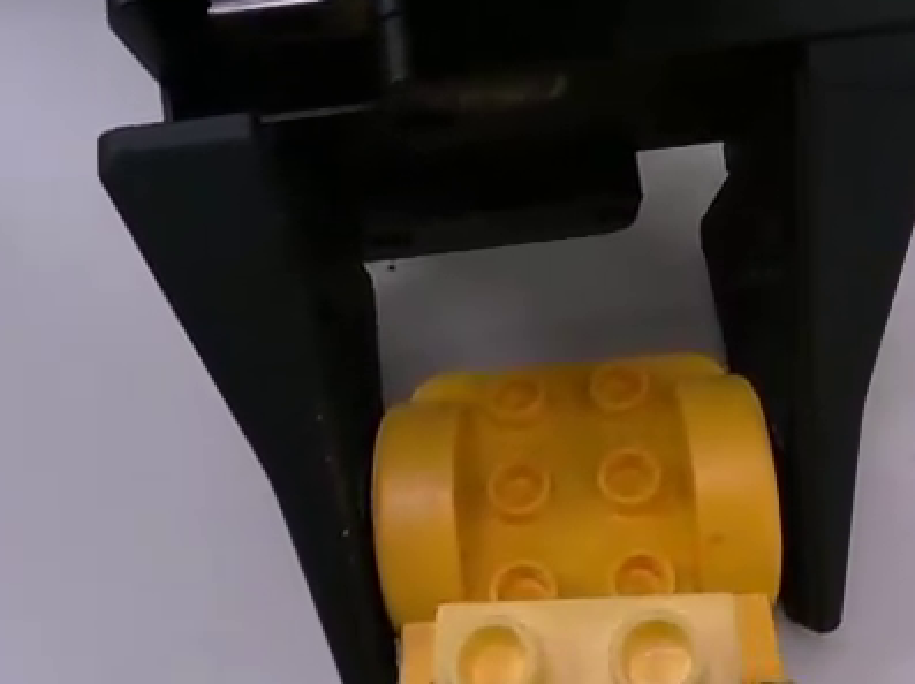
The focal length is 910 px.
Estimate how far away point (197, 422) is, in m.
0.17
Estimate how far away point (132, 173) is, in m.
0.10
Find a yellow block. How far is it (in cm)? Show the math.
Pixel: (618, 477)
Endpoints: (375, 503), (773, 474)
Size in pixels = √((773 − 375)² + (503 − 474)²) = 399 px
Real size ≈ 5.3 cm
Distance = focal length × real size ÷ size in pixels = 910 × 5.3 ÷ 399 = 12.1 cm
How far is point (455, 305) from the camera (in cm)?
18.0
